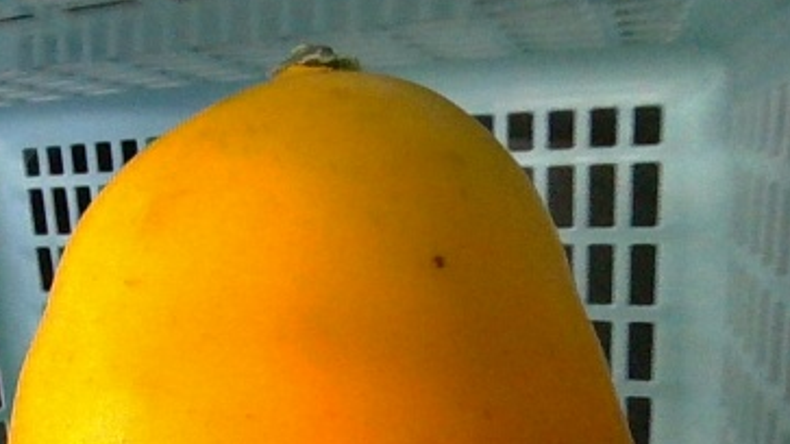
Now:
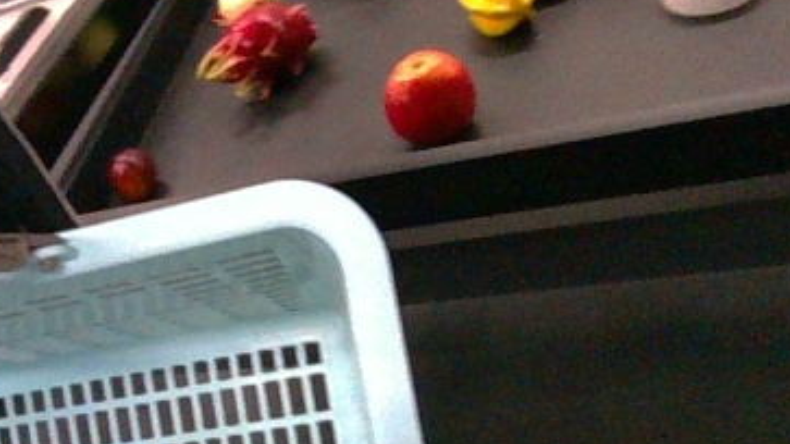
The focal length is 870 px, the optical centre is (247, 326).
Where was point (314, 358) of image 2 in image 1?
[648, 134]
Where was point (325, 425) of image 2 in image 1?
[641, 251]
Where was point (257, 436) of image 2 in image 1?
hidden
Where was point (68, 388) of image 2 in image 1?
hidden
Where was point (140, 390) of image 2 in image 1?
hidden
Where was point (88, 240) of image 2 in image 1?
out of view
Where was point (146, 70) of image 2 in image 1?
out of view
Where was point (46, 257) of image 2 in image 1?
out of view
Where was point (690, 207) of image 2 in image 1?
out of view
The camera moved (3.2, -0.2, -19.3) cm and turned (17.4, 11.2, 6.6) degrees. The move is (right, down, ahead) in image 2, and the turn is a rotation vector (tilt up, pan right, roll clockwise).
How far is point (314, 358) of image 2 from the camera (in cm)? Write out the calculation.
Same point in image 1: (648, 134)
Lens distortion: small
Corrected for the turn = (648, 134) rotated by (-17.4, -11.2, -6.6) degrees = (441, 374)
Shift in x = 441 − 314 = 127 px
Pixels from centre = 441 − 247 = 194 px
Depth = (focal length × move right − pixels from centre × move ahead) ÷ shift = (870 × 3.2 − 194 × (-19.3)) ÷ 127 = (2784 − (-3744.2)) ÷ 127 = 6528.2 ÷ 127 = 51.4 cm
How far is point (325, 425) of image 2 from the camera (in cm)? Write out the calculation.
Same point in image 1: (641, 251)
Lens distortion: small
Corrected for the turn = (641, 251) rotated by (-17.4, -11.2, -6.6) degrees = (458, 481)
Shift in x = 458 − 325 = 133 px
Pixels from centre = 458 − 247 = 211 px
Depth = (focal length × move right − pixels from centre × move ahead) ÷ shift = (870 × 3.2 − 211 × (-19.3)) ÷ 133 = (2784 − (-4072.3)) ÷ 133 = 6856.3 ÷ 133 = 51.6 cm
